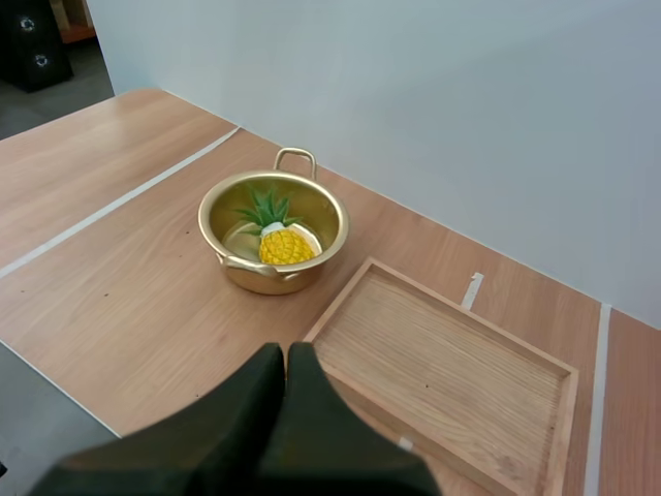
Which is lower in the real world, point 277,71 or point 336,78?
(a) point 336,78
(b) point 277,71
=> b
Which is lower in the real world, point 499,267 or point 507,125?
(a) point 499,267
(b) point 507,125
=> a
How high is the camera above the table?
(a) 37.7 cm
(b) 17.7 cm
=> a
